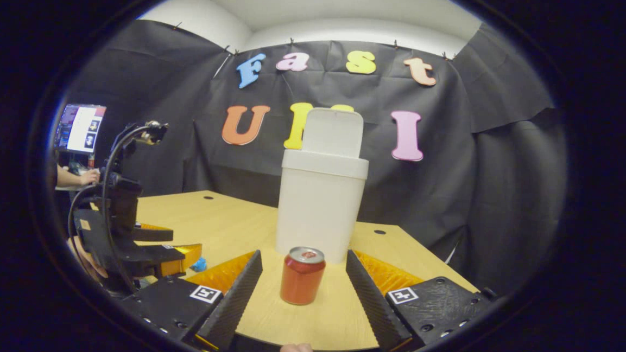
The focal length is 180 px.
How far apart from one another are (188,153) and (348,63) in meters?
1.263

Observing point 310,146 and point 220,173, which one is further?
point 220,173

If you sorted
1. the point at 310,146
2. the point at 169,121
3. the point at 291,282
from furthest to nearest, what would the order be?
1. the point at 169,121
2. the point at 310,146
3. the point at 291,282

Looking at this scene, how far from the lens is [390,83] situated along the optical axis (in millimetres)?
811

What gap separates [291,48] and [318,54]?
242 millimetres

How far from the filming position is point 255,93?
959 mm

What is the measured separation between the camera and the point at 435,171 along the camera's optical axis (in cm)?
72.8

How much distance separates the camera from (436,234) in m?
0.693

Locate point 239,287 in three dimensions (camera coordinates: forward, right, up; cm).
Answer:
(8.1, -4.6, -8.1)

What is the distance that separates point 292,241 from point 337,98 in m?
0.859

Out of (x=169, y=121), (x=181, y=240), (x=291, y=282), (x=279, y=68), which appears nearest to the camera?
(x=291, y=282)

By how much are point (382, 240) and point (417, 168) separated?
450 millimetres

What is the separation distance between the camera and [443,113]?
70.5 centimetres

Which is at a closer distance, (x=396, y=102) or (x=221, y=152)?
(x=396, y=102)

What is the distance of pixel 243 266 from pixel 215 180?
3.346 ft

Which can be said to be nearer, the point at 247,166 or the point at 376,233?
the point at 376,233

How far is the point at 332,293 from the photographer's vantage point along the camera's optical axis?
257mm

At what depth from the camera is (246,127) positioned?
944 millimetres

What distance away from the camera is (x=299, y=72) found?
0.919 meters

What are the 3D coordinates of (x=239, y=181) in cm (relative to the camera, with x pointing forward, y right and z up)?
(93.1, -41.9, -3.5)

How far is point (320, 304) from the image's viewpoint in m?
0.222

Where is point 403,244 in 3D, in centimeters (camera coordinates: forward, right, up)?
(52.6, 33.4, -28.2)

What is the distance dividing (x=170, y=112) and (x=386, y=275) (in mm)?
1289
